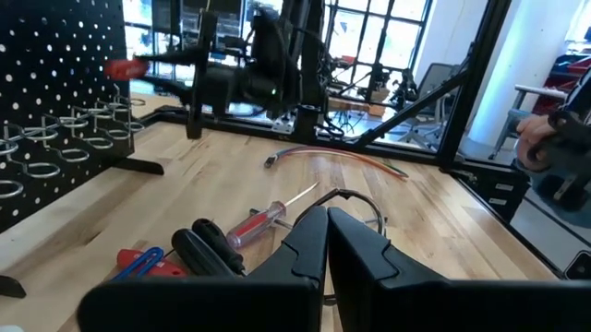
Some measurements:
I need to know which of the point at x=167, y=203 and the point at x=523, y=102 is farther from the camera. point at x=523, y=102
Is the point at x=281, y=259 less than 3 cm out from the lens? No
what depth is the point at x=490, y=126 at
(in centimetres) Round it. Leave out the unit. 355
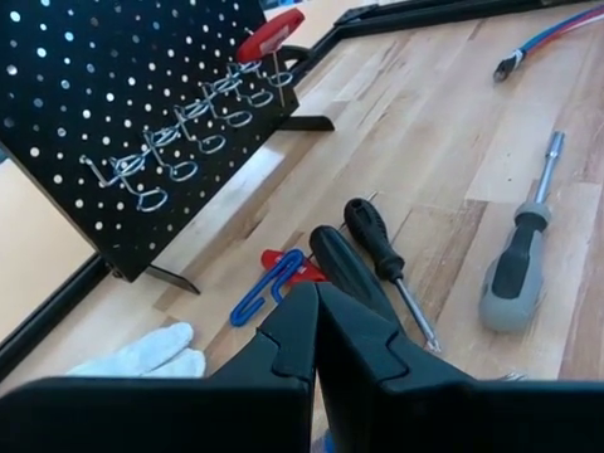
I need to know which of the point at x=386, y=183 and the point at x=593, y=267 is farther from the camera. point at x=386, y=183
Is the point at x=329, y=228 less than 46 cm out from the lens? Yes
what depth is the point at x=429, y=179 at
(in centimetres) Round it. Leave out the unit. 39
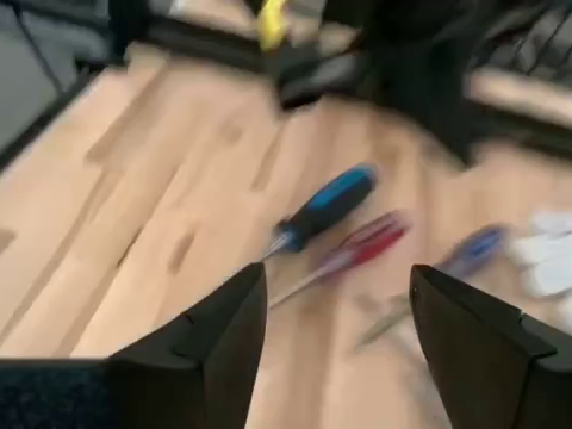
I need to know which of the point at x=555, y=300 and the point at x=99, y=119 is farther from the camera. point at x=99, y=119
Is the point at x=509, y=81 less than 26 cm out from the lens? No
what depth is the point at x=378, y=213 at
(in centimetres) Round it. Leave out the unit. 38
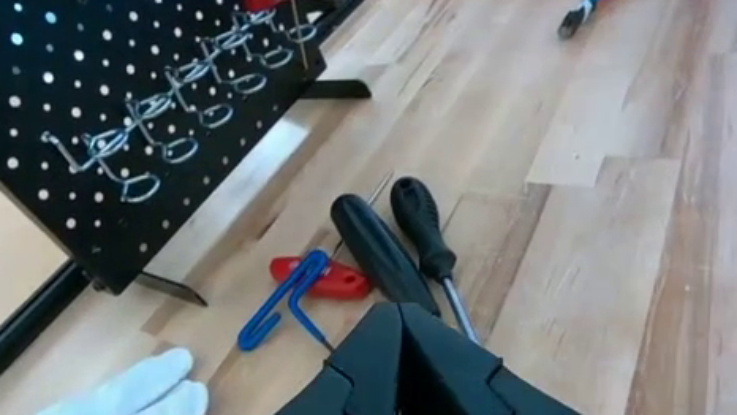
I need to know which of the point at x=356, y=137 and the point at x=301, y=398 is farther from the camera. point at x=356, y=137
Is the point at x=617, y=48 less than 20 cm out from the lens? No
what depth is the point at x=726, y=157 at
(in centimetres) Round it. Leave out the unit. 32
